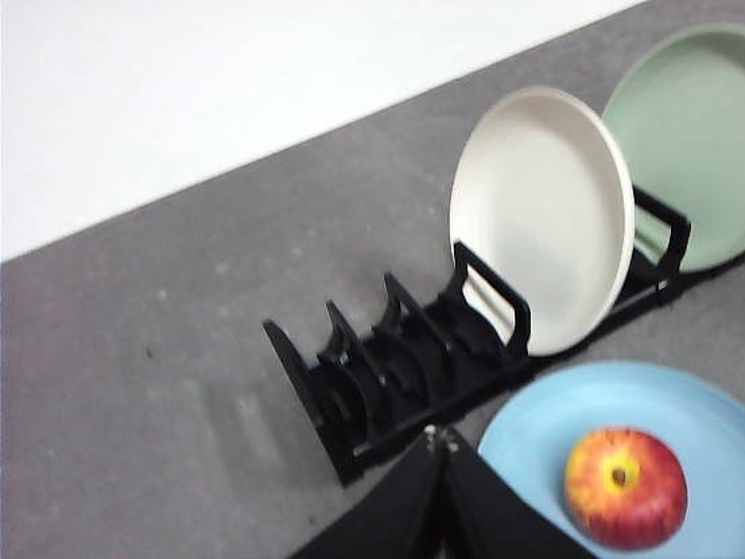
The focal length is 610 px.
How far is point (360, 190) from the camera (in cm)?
71.8
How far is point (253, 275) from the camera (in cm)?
63.9
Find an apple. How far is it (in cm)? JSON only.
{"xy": [627, 492], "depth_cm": 37.5}
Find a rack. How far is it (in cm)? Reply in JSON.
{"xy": [433, 360], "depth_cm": 49.8}
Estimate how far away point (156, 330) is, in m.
0.600
